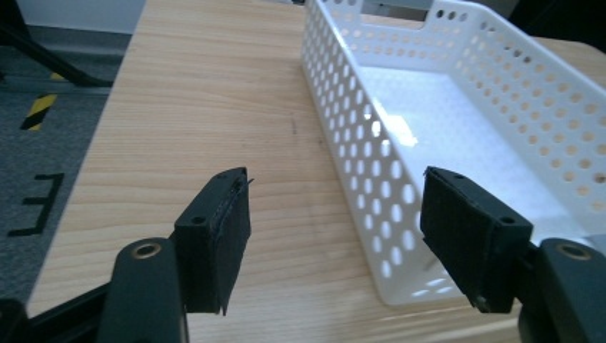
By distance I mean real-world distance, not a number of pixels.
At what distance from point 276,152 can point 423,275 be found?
0.472ft

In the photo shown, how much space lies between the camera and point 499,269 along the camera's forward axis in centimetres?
7.1

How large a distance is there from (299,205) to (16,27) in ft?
4.464

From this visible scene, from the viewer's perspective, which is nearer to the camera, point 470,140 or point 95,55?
point 470,140

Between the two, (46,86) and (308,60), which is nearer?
(308,60)

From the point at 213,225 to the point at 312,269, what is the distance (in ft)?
0.416

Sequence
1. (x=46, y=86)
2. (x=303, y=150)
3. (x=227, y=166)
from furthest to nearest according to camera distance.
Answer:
(x=46, y=86) → (x=303, y=150) → (x=227, y=166)

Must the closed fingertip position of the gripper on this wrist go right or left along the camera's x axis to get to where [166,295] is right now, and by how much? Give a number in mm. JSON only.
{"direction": "left", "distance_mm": 33}

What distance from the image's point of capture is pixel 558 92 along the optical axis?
10.42 inches

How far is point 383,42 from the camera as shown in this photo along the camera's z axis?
0.347 metres

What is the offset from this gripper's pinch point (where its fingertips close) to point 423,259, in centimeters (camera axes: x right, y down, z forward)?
(4.0, 2.9, 1.4)

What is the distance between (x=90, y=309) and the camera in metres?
0.061

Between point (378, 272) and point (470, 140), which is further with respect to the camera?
point (470, 140)

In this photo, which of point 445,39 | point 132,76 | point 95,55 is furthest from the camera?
point 95,55

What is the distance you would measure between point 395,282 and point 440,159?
0.493 feet

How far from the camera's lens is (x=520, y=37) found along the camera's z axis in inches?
11.74

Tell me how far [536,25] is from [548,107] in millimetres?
1278

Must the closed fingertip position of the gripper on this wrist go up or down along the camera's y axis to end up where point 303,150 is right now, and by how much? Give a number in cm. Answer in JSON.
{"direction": "up", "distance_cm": 2.4}

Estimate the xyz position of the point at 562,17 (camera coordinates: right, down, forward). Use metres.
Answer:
(0.954, -0.567, 1.135)

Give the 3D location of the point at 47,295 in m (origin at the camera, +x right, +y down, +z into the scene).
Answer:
(-0.123, 0.060, 0.149)

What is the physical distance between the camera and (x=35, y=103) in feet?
3.353

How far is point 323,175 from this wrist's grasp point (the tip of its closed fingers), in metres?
0.124

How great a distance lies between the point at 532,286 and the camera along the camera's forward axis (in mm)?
65

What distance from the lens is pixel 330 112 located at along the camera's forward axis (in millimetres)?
247

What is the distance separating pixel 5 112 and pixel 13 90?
11.5 centimetres

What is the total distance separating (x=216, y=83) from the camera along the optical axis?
0.292 meters

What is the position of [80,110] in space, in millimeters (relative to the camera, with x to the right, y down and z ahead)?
(-751, -206, 1038)
